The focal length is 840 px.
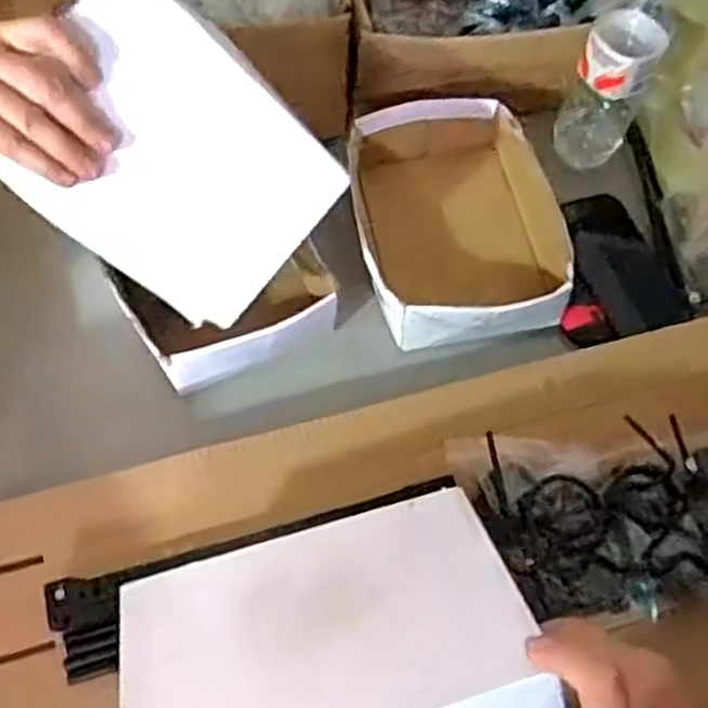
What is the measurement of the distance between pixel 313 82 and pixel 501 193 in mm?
230

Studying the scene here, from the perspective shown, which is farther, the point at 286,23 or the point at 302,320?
the point at 286,23

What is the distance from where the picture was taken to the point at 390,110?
2.695 ft

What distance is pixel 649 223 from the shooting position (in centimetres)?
83.2

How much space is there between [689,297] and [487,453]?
309 millimetres

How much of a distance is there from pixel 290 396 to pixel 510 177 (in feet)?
1.001

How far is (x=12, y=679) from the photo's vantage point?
0.573 m

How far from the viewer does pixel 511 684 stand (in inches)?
16.92

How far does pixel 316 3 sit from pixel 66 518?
550mm

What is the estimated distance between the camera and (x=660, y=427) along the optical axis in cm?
64.6

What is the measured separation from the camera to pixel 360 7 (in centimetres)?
82.3

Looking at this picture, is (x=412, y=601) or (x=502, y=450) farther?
(x=502, y=450)

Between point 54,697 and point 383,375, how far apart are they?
14.86 inches

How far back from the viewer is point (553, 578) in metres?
0.593

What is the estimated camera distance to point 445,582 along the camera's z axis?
479mm

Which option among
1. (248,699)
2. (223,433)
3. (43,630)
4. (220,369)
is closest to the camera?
(248,699)

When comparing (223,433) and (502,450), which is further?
(223,433)

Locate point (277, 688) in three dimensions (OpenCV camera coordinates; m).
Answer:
(-0.041, 0.177, 0.457)

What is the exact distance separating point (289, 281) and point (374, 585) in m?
0.359

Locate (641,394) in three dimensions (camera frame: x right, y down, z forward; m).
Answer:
(0.220, 0.031, 0.651)

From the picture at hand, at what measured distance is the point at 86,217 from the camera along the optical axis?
0.614m

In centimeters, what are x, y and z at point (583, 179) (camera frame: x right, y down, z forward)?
(24.5, -18.7, 89.8)

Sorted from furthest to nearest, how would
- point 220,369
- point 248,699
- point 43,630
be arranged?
point 220,369 > point 43,630 > point 248,699
